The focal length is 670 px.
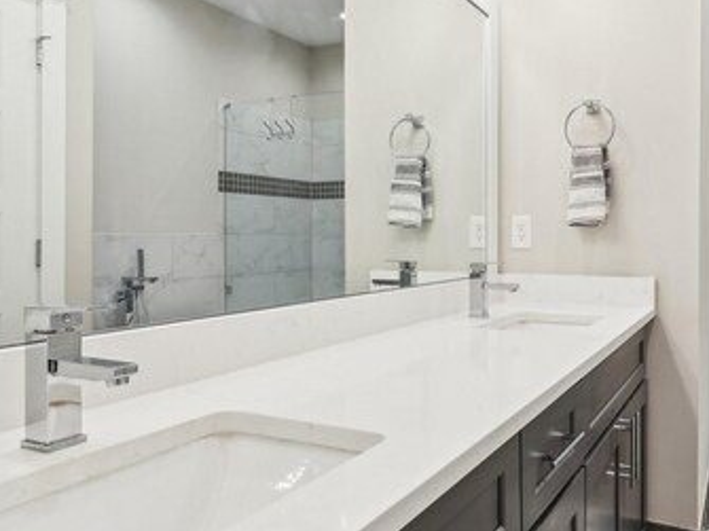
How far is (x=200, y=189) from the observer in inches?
47.9

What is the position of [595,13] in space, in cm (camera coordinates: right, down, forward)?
(84, -88, 219)

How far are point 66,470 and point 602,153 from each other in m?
1.86

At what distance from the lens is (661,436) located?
2.13 metres

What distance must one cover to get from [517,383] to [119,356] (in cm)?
62

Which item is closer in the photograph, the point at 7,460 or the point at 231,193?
the point at 7,460

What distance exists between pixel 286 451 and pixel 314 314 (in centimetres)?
59

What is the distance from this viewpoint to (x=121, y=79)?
1089mm

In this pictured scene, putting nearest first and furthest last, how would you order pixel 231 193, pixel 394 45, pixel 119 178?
pixel 119 178 < pixel 231 193 < pixel 394 45

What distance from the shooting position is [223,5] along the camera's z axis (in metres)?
1.27

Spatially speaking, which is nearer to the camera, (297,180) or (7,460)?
(7,460)

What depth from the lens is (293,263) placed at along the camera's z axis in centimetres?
145

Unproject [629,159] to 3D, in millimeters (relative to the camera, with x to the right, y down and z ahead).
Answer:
(934, -359, 2139)

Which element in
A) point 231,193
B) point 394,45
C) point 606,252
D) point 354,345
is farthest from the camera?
point 606,252

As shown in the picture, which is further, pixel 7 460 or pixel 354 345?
pixel 354 345

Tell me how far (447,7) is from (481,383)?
1.45 meters

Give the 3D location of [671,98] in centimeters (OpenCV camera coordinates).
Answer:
(104, -55, 205)

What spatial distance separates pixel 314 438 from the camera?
2.95ft

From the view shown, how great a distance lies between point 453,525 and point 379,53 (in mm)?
1309

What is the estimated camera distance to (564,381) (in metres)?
1.13

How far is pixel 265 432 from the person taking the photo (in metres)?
0.95

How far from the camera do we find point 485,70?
2.33 m

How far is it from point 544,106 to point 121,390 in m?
1.78
